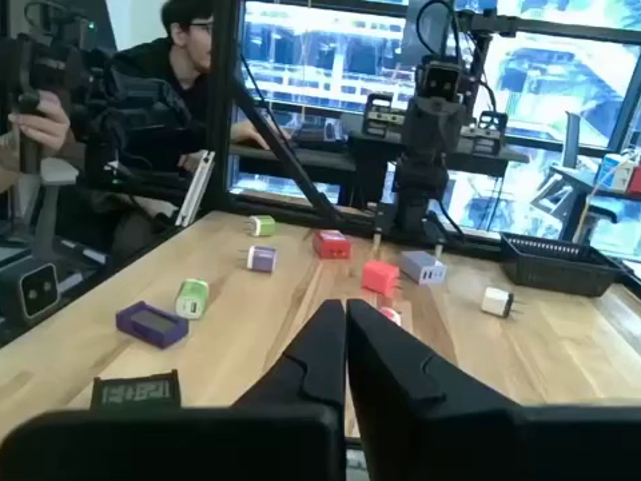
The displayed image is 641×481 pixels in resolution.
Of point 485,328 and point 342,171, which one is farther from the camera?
point 342,171

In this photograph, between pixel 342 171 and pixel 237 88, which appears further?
pixel 342 171

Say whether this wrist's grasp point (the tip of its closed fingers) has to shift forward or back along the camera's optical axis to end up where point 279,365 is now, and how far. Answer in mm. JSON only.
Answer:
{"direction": "back", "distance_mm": 39}

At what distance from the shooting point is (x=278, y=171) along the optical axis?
41.28 inches

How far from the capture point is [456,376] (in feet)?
0.22

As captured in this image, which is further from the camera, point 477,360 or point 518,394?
point 477,360

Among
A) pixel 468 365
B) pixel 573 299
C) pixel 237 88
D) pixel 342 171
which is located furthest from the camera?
pixel 342 171

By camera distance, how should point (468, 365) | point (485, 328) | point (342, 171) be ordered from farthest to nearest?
point (342, 171)
point (485, 328)
point (468, 365)

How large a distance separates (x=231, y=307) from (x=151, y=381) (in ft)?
0.51

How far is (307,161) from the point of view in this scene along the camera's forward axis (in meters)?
1.10

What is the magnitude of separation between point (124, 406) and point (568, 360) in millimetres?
453

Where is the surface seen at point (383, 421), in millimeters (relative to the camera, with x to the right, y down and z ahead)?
(11, 30, 73)

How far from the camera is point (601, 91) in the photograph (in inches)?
131.45

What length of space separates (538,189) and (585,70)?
992mm

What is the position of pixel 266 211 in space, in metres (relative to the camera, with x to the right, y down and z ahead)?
(-0.099, -0.053, 0.795)

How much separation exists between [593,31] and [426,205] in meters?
3.45

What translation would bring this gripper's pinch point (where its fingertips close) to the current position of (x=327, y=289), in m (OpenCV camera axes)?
(0.001, 0.044, 0.452)

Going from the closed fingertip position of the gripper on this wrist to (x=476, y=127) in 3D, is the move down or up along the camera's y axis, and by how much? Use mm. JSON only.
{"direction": "up", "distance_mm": 170}

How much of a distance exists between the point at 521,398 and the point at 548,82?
143.11 inches

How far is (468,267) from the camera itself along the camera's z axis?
2.316 feet

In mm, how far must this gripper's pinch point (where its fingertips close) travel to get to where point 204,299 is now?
371

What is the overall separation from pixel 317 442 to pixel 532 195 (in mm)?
3634

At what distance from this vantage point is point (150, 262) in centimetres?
56.1

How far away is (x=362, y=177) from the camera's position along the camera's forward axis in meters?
1.12

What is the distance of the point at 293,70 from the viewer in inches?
142.10

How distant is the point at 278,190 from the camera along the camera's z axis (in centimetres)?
97.8

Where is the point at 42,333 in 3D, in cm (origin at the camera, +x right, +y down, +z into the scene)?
(-25.6, 8.5, 39.0)
